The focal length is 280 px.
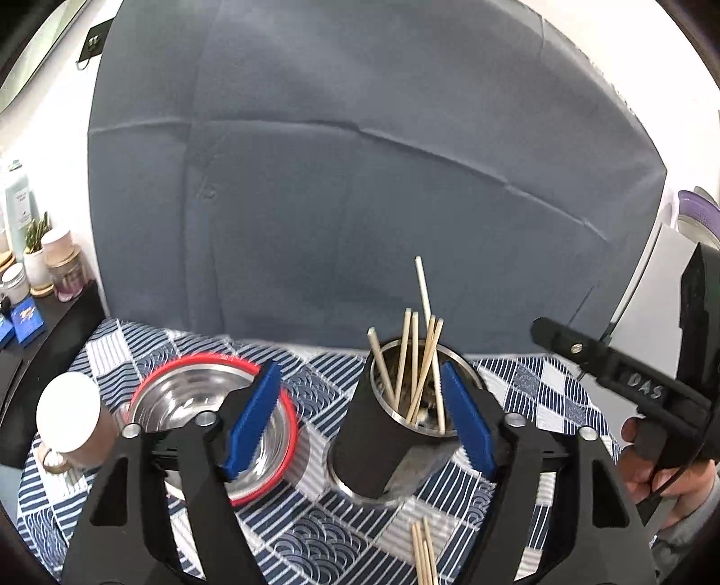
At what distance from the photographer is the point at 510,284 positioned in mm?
411

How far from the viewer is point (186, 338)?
36.1 centimetres

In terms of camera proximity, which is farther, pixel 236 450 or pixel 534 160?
pixel 534 160

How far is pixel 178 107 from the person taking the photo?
210 mm

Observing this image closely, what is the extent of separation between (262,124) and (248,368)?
27.1 cm

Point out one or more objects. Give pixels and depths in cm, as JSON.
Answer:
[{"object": "black-sleeved steel cup", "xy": [383, 446], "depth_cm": 17.6}]

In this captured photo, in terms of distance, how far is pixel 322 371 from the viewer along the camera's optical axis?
0.392 meters

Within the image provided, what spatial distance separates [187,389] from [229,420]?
0.243m

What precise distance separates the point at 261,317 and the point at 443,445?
0.984 feet

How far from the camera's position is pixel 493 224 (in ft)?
1.138

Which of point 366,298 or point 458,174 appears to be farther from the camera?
point 366,298

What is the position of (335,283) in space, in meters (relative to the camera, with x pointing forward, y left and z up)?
(0.365, 0.031, 0.013)

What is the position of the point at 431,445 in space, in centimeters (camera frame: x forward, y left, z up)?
(16.1, -4.9, -10.2)

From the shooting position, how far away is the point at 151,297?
332 mm

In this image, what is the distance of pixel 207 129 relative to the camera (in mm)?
234

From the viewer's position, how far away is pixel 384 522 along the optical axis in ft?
0.716

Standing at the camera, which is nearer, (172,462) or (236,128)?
(172,462)

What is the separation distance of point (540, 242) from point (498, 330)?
18.1 centimetres
